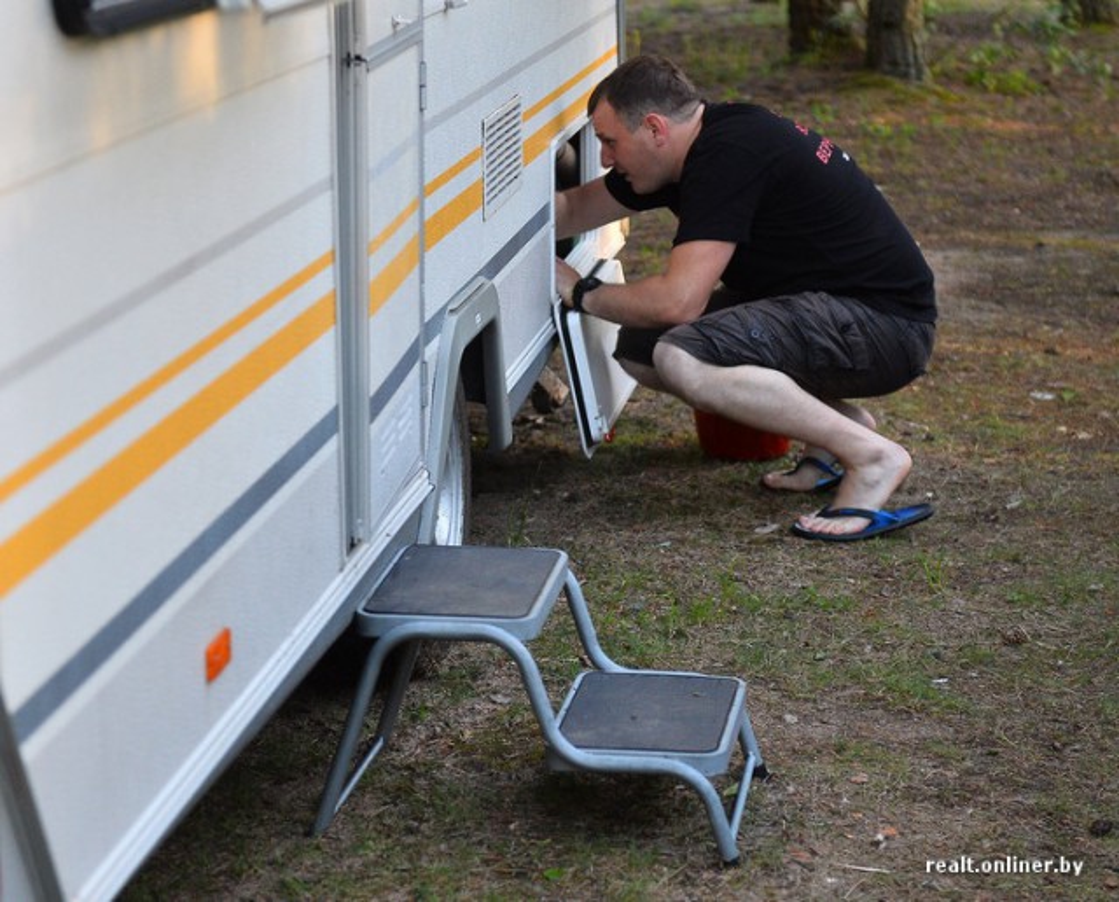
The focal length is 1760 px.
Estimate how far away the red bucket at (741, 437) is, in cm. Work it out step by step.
Edge pixels: (694, 422), (787, 453)
Actual size ≈ 32.8 cm
Size in pixels = sqrt((787 - 694)^2 + (453 - 422)^2) = 98 px
Distance from the camera = focal length * actual size / size in pixels = 1760 * 32.8 / 98 = 589.1 cm
